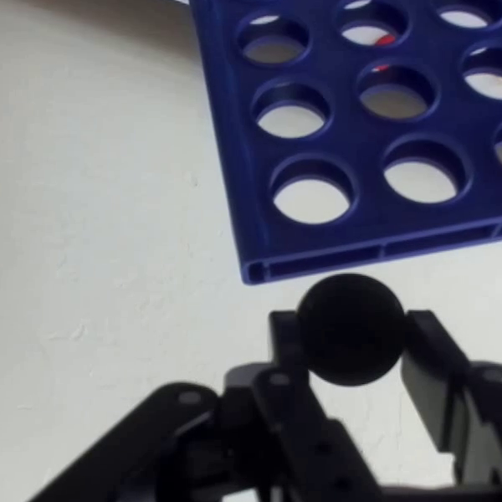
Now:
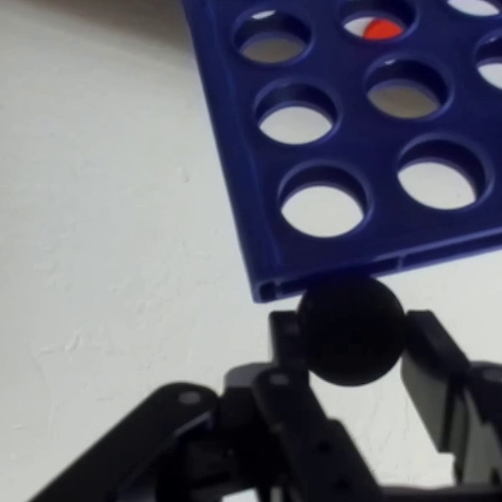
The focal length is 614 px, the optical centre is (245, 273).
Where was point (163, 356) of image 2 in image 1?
[165, 350]
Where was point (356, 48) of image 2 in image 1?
[350, 53]
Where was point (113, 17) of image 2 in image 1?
[131, 28]
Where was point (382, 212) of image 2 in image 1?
[367, 203]
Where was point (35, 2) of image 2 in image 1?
[58, 10]
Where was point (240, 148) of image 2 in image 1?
[236, 138]
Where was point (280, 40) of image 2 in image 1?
[281, 44]
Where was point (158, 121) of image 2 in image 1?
[170, 127]
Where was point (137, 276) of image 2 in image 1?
[143, 272]
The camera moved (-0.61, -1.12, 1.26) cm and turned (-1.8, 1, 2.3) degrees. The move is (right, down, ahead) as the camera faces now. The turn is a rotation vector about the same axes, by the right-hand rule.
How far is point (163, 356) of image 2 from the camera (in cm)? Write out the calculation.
Match in image 1: (165, 350)
Lens distortion: small
With the camera's turn undone = (165, 350) rotated by (1.8, -1, -2.3) degrees = (157, 334)
Parallax in y = 334 - 356 = -22 px
Pixels from centre = 334 - 273 = 61 px
Depth = (focal length * move down - pixels from centre * move ahead) / parallax = (614 * (-1.12) - 61 * 1.26) / (-22) = (-687.68 - 76.86) / (-22) = -764.54 / (-22) = 34.8 cm
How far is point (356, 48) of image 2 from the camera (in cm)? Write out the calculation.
Match in image 1: (350, 53)
Lens distortion: small
With the camera's turn undone = (350, 53) rotated by (1.8, -1, -2.3) degrees = (331, 28)
Parallax in x = 331 - 356 = -25 px
Pixels from centre = 331 - 245 = 86 px
Depth = (focal length * move right - pixels from centre * move ahead) / parallax = (614 * (-0.61) - 86 * 1.26) / (-25) = (-374.54 - 108.36) / (-25) = -482.9 / (-25) = 19.3 cm
